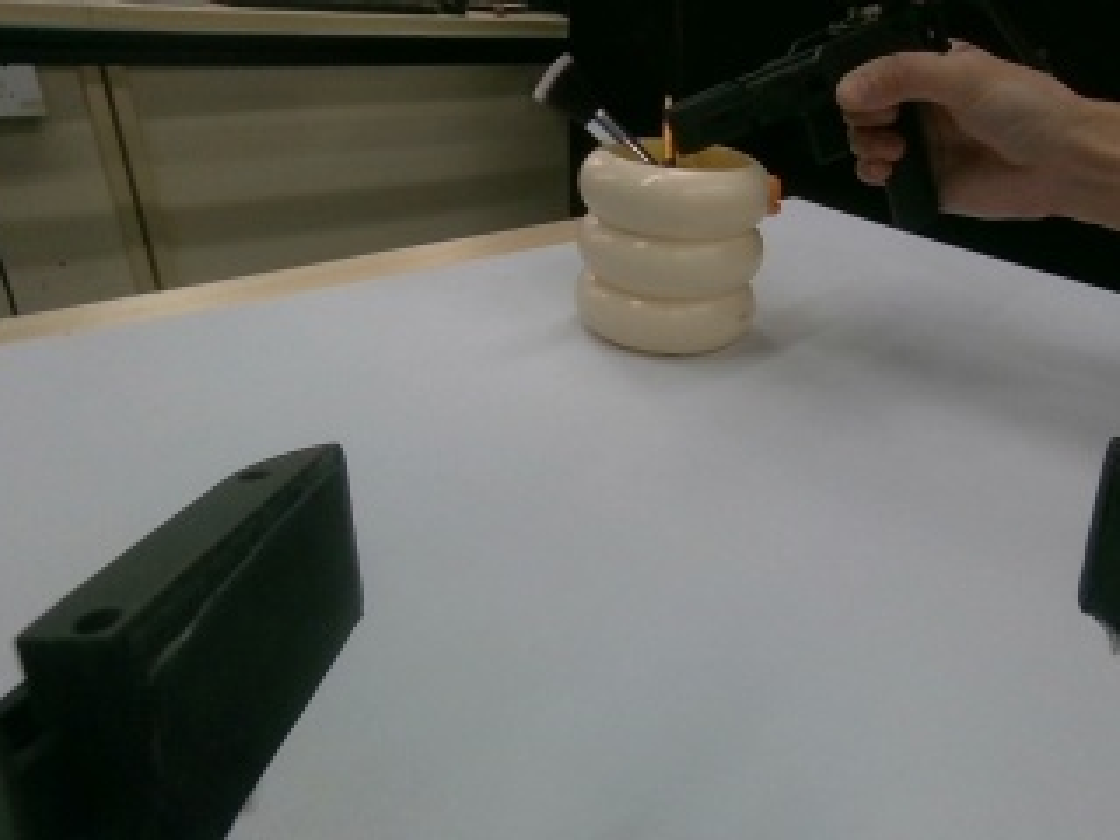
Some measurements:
Q: Say how far the black-handled makeup brush at pixel (565, 92) is from the cream ringed pot at pixel (666, 232).
A: 8.8 cm.
Q: Width of the cream ringed pot at pixel (666, 232) please.
A: 9.4 cm.
